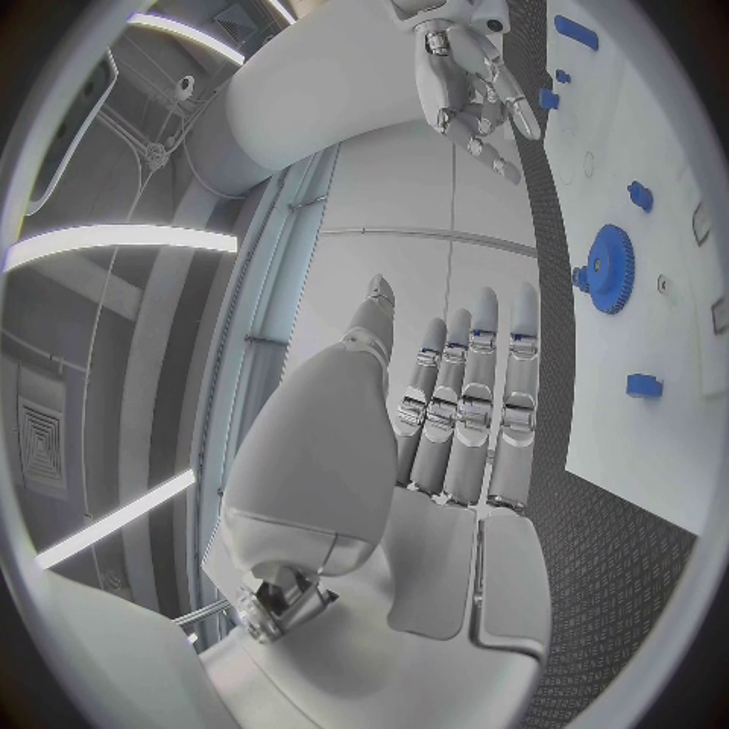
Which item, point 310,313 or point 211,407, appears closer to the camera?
point 310,313

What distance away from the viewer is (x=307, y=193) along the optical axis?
5.881ft

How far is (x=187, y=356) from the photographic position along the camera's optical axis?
55.65 inches

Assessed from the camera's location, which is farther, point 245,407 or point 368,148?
point 245,407

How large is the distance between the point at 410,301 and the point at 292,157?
53.45 inches

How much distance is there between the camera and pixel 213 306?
4.669 ft

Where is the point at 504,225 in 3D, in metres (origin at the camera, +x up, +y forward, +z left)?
(0.568, 0.816, -0.696)

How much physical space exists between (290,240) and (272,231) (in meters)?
0.198

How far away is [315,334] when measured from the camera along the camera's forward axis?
109.9cm

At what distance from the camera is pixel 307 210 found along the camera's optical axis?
1753mm

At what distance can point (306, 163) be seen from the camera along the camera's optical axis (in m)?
1.808

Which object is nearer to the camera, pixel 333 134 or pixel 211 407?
pixel 333 134

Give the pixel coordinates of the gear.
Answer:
(608, 269)

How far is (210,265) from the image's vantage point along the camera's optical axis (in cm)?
150.8

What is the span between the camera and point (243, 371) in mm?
1710

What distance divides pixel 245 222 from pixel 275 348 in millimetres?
976

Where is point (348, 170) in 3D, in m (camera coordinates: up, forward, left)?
(1.061, 1.169, 0.127)

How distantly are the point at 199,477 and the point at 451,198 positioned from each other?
248.0cm
